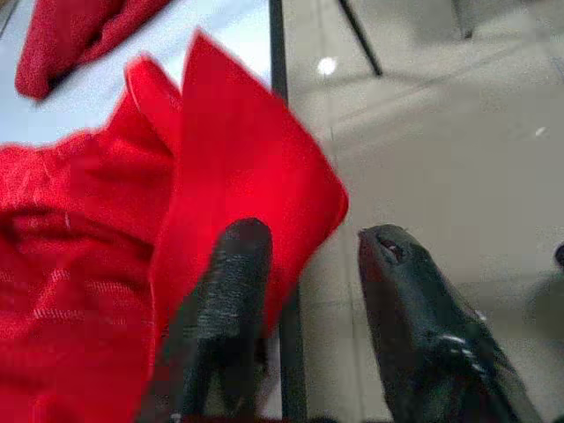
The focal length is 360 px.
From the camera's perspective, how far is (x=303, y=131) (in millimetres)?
125

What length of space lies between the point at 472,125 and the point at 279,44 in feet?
2.62

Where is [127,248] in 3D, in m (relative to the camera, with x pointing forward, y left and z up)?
(0.133, 0.059, -0.014)

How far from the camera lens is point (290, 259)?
11.7 centimetres

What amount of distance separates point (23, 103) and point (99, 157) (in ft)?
1.23

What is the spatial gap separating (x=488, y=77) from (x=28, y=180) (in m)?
1.00

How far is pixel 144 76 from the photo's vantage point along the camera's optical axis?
141mm

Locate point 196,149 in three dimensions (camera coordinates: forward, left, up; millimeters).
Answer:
(133, 32, 23)

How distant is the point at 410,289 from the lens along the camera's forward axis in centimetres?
6.6

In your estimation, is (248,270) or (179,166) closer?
(248,270)

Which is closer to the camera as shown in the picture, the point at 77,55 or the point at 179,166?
the point at 179,166

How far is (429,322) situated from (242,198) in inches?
3.28

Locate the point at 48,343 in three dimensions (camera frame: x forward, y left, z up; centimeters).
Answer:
(11.0, 7.3, -4.1)

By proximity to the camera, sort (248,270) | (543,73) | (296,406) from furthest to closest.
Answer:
(543,73)
(296,406)
(248,270)

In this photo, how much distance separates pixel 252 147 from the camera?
13.1 centimetres

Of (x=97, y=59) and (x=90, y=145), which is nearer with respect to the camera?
(x=90, y=145)

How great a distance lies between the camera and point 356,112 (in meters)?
1.03

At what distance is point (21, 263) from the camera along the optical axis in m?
0.13

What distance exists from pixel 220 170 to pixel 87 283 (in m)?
0.06

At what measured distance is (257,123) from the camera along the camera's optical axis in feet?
0.43

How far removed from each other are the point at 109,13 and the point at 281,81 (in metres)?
0.27

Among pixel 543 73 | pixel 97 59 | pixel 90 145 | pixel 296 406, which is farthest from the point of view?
pixel 543 73

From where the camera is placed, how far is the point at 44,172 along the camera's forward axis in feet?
0.47
